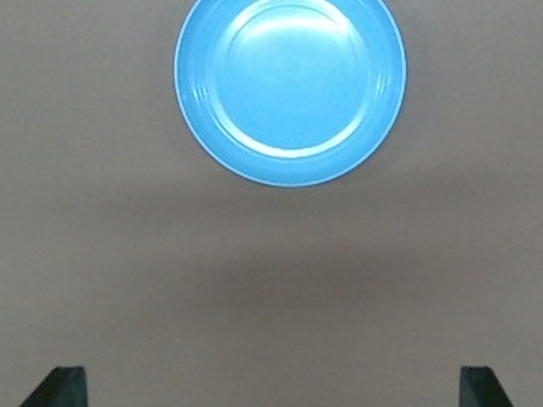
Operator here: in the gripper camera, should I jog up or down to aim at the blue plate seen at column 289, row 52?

up

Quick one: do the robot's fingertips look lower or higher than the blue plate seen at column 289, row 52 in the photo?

lower

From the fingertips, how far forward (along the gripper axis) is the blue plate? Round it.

approx. 40 cm

